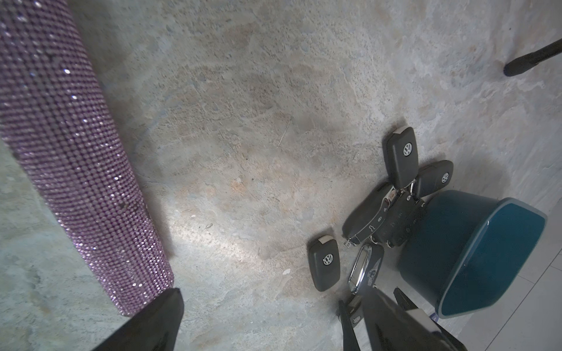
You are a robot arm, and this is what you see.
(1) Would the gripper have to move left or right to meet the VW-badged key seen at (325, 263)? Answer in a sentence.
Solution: Relative to the gripper, the VW-badged key seen at (325, 263) is on the right.
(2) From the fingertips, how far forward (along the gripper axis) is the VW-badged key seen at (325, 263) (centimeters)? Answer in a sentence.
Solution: The remaining forward travel before the fingers are even with the VW-badged key seen at (325, 263) is 8.5 cm.
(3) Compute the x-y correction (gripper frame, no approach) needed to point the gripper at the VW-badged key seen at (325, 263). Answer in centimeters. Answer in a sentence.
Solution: The alignment correction needed for the VW-badged key seen at (325, 263) in the gripper frame is 5.4 cm to the right and 7.3 cm down.
